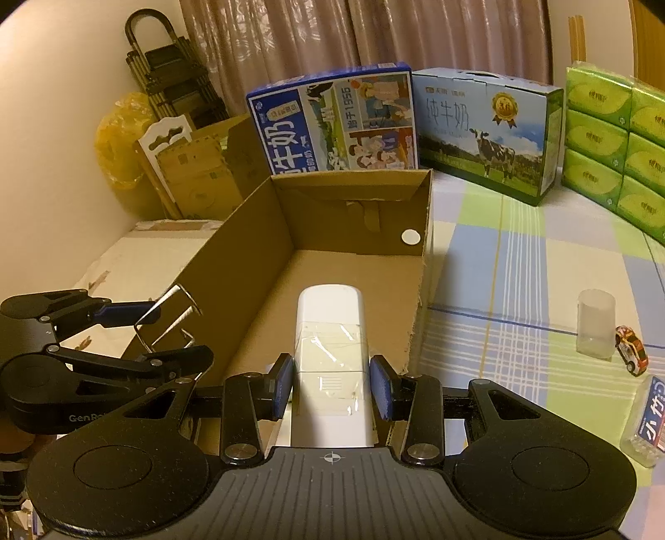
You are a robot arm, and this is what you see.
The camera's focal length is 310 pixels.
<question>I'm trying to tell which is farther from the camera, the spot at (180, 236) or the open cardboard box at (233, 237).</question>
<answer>the spot at (180, 236)</answer>
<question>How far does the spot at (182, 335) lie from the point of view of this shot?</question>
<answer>It's roughly 27.5 cm from the lens.</answer>
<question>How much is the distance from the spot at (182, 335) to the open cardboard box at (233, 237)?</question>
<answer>Roughly 12.5 cm in a straight line.</answer>
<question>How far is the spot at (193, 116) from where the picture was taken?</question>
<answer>About 150.8 cm from the camera.</answer>
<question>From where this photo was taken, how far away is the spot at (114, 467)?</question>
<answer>I'd say 4.3 cm.</answer>
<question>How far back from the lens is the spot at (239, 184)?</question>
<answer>Somewhere near 112.6 cm.</answer>
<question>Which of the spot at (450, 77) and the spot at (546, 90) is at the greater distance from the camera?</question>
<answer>The more distant is the spot at (450, 77).</answer>
